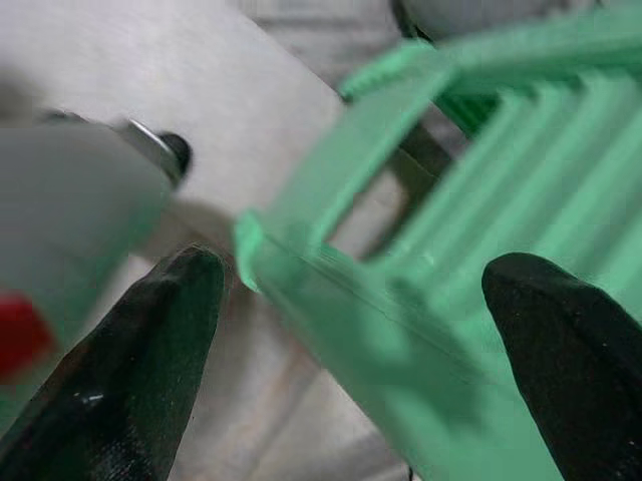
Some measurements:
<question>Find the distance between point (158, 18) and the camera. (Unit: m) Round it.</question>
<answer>roughly 0.53 m</answer>
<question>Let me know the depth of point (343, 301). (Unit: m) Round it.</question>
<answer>roughly 0.29 m</answer>
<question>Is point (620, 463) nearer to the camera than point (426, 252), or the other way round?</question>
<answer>point (620, 463)</answer>
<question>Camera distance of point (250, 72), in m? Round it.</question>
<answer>roughly 0.58 m</answer>
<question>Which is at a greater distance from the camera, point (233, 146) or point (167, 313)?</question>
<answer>point (233, 146)</answer>
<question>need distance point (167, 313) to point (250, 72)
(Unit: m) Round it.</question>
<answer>roughly 0.57 m</answer>
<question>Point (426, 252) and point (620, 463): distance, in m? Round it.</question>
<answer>roughly 0.22 m</answer>
